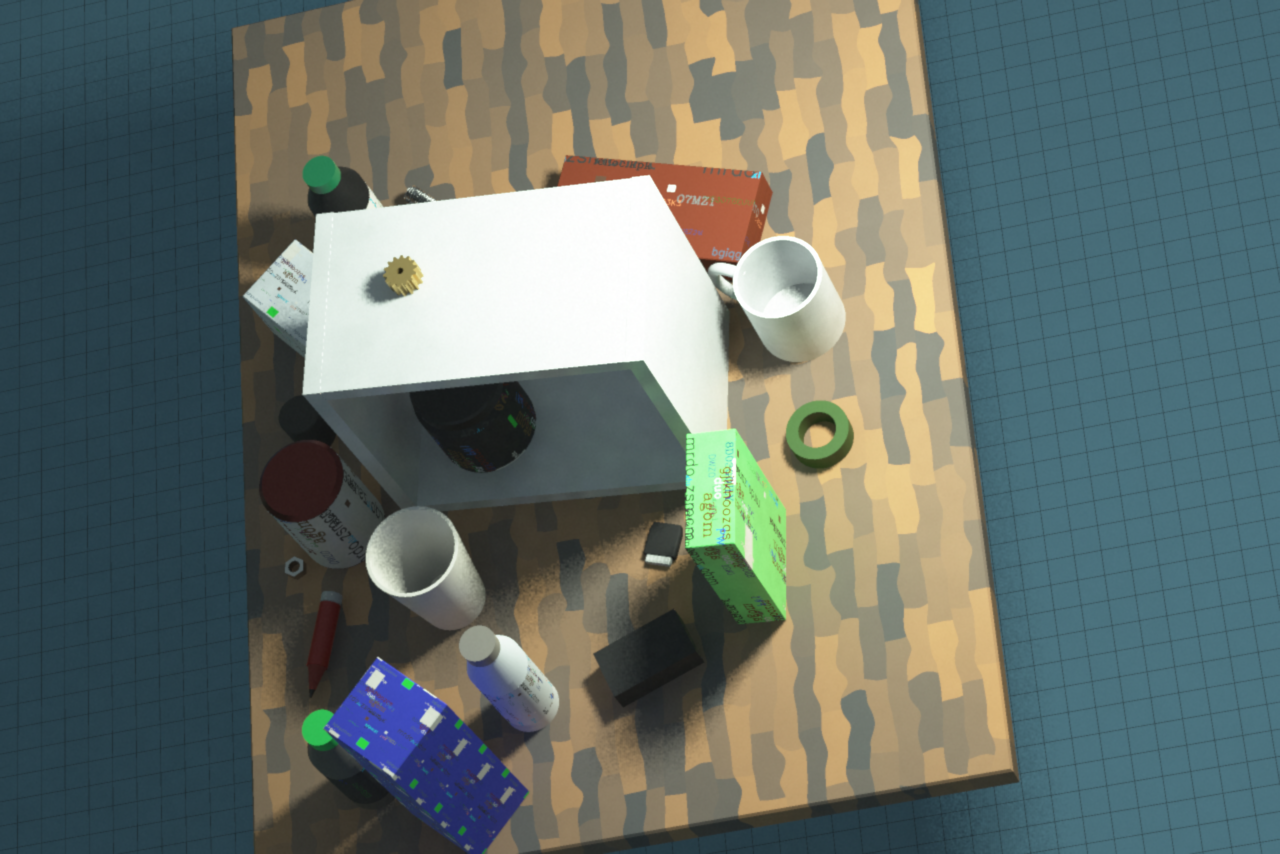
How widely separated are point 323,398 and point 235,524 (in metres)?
1.276

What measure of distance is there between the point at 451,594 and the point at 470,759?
0.173 metres

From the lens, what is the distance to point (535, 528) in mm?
2995

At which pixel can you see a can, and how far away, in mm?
[320, 503], 2935 mm

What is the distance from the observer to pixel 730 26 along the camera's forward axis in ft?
10.329

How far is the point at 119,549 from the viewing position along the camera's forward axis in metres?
4.112

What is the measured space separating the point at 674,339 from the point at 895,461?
8.69 inches

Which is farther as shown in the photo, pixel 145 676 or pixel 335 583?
pixel 145 676

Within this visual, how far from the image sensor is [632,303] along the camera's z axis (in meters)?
2.774

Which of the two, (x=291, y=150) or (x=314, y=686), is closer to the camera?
(x=314, y=686)

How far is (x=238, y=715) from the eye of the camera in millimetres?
3977

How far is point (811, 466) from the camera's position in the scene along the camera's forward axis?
2.943 meters

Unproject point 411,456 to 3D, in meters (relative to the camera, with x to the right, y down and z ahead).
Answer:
(-0.192, 0.025, 3.018)

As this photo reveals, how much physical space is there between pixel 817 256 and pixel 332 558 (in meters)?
0.480

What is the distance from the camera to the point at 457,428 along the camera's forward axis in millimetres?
2937

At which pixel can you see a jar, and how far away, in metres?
(478, 423), 2.941 metres

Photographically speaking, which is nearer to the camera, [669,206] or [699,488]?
[699,488]

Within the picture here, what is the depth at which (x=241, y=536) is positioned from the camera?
4073 mm

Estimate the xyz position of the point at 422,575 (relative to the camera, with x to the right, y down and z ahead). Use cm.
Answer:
(-18.1, 12.3, 298.4)
